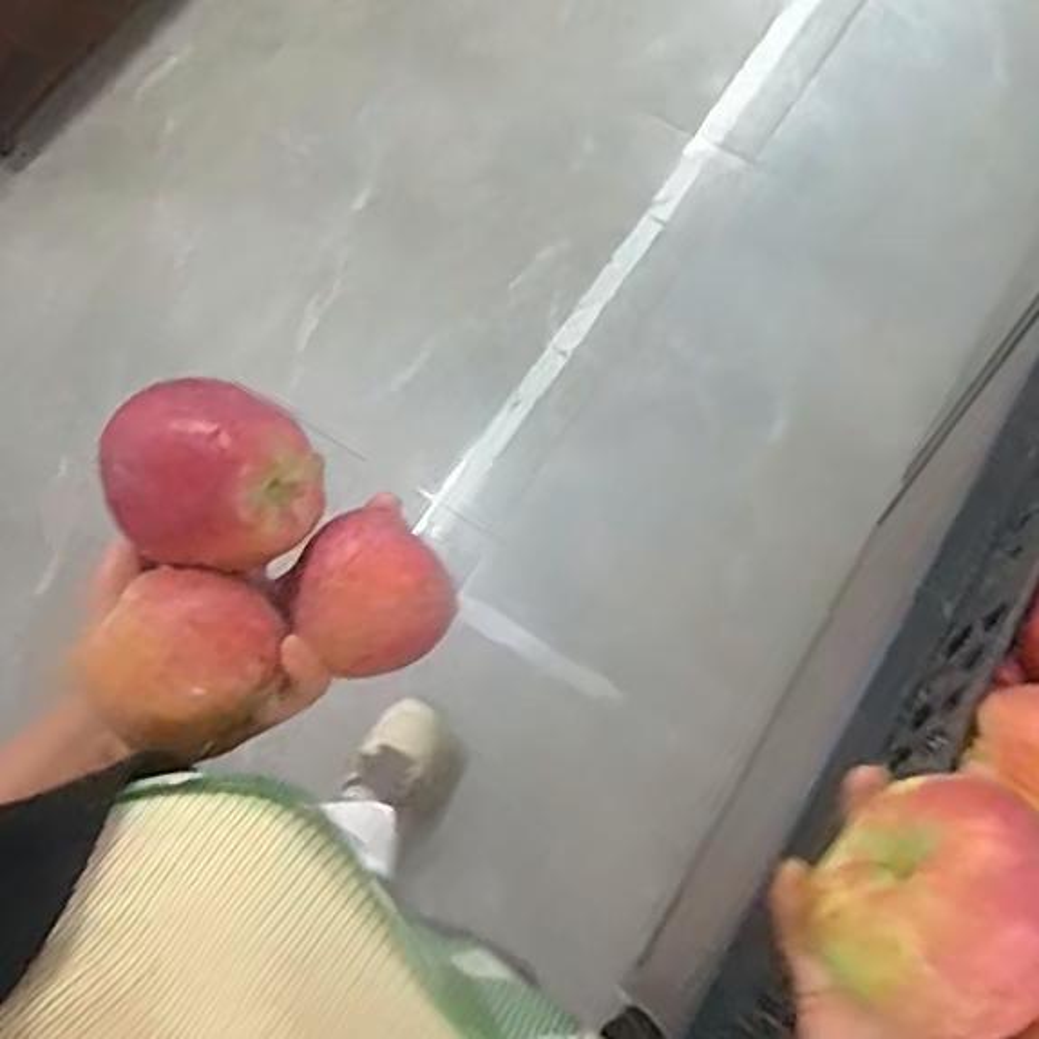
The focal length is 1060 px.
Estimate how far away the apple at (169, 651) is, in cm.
42.1
